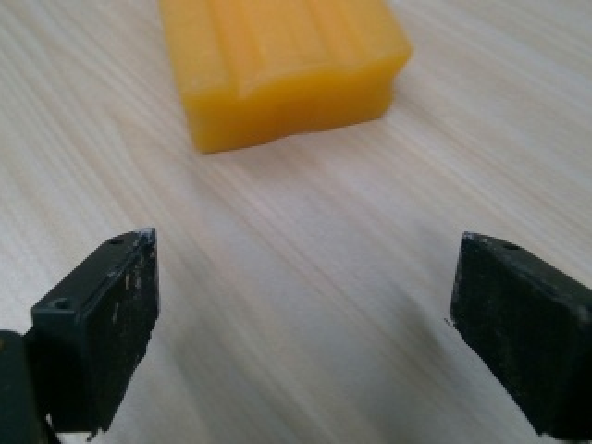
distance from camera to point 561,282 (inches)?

About 2.8 inches.

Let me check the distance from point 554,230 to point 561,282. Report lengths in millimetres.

About 73 millimetres.

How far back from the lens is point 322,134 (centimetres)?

About 14.5 centimetres.

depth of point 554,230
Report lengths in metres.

About 0.135 metres.

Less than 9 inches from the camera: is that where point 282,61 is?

Yep.

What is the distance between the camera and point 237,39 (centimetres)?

About 11.9 centimetres.

